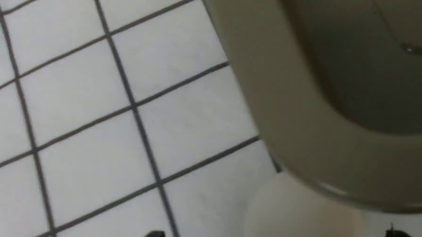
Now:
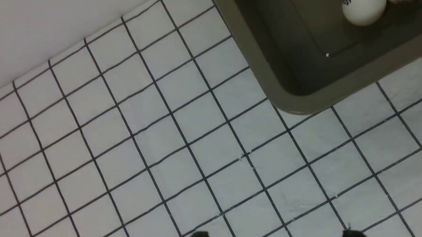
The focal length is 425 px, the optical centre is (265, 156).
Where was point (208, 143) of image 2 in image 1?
[105, 230]
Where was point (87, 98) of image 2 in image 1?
out of view
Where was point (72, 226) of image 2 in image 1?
out of view
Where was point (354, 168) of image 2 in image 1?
out of view
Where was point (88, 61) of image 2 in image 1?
out of view
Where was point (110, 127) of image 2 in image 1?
out of view
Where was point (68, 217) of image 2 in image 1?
out of view
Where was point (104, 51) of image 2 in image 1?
out of view
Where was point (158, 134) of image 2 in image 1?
out of view
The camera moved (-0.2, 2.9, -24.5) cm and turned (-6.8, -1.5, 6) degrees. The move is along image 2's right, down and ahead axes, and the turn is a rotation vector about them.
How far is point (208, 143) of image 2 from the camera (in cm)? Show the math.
Match in image 1: (105, 230)
Lens distortion: small
Without the rotation = (105, 230) rotated by (6.8, 1.5, -6) degrees = (126, 194)
Shift in x = 126 - 208 = -82 px
Pixels from centre = 126 - 265 = -139 px
Depth = (focal length * move right - pixels from centre * move ahead) / shift = (425 * (-0.2) - (-139) * (-24.5)) / (-82) = (-85 - 3405.5) / (-82) = -3490.5 / (-82) = 42.6 cm
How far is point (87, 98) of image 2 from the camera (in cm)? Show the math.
Match in image 1: out of view, so can't triangulate
Depth: about 45.9 cm
